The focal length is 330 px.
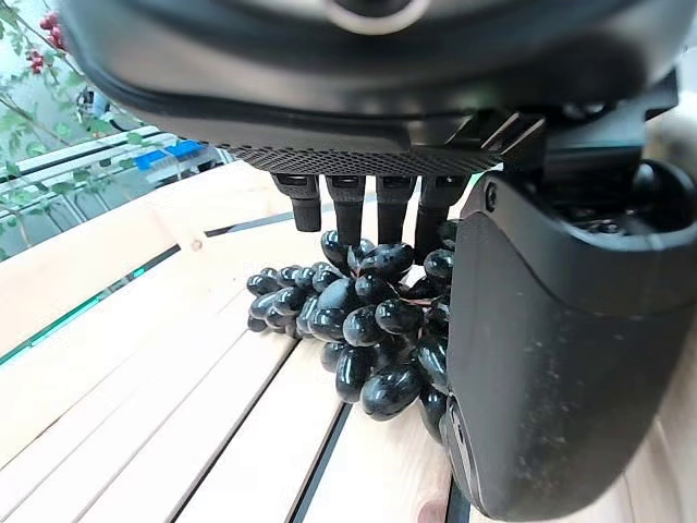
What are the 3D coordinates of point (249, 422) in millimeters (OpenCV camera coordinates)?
(-67, 86, 191)

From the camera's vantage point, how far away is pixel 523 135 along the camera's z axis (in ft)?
0.19

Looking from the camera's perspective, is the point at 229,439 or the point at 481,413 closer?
the point at 481,413

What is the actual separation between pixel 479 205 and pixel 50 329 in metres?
0.36

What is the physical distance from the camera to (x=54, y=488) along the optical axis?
0.19 meters

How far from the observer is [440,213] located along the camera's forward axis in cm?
15.0

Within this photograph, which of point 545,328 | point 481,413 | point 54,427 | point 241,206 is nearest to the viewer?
point 545,328

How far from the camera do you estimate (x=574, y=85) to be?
0.05m

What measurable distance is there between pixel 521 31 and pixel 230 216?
0.36 meters

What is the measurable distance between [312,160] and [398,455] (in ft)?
0.44

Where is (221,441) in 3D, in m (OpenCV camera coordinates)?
(-0.080, 0.094, 0.185)

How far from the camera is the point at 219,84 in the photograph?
50mm

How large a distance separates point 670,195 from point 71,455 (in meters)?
0.31

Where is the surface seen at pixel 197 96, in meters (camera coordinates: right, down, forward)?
(-0.027, -0.028, 0.052)

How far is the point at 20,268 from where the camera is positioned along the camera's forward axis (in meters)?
0.27

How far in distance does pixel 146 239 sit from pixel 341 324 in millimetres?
305

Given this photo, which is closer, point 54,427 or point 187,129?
point 187,129

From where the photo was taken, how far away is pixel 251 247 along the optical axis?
379 millimetres

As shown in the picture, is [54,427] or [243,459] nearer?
[243,459]

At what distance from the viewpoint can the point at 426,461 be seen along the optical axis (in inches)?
5.73

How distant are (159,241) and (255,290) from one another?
0.562ft

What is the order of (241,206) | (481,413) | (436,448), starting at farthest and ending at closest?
(241,206)
(436,448)
(481,413)

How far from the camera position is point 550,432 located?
2.39 inches
